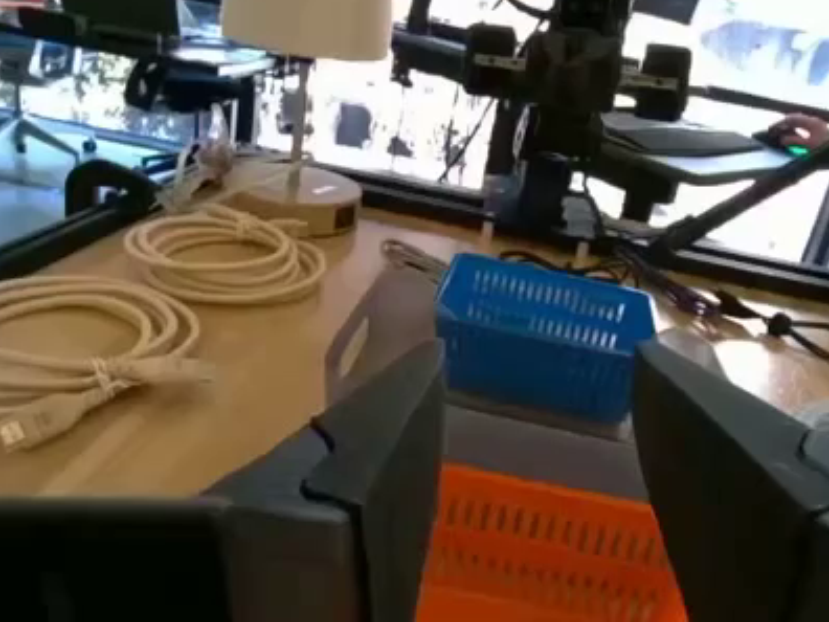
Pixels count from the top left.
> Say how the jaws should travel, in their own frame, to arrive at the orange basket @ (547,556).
19 millimeters right, 149 millimeters down, 113 millimeters forward.
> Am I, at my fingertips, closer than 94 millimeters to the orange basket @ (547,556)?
No.
